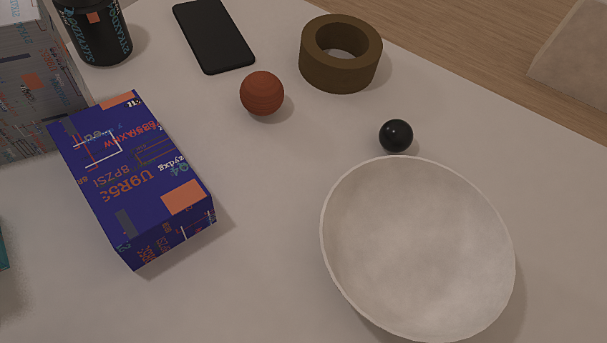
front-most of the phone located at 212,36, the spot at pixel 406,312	spot at pixel 406,312
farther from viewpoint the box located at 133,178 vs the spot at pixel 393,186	spot at pixel 393,186
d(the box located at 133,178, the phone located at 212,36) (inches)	11.3
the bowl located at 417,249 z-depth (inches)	16.7
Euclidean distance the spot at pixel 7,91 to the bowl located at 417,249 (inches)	17.4
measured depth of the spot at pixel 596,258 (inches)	17.5
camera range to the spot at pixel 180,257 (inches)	15.7
